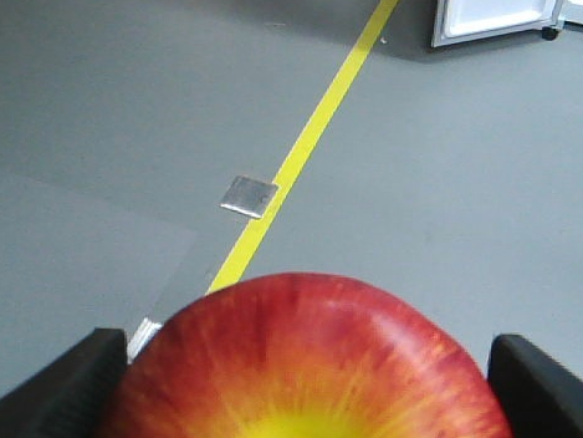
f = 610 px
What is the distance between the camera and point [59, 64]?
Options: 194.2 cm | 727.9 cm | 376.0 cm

194.2 cm

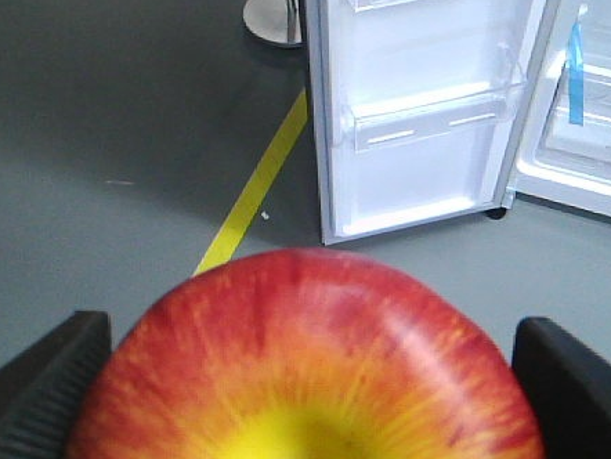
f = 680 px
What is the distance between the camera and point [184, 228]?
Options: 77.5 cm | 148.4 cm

148.4 cm

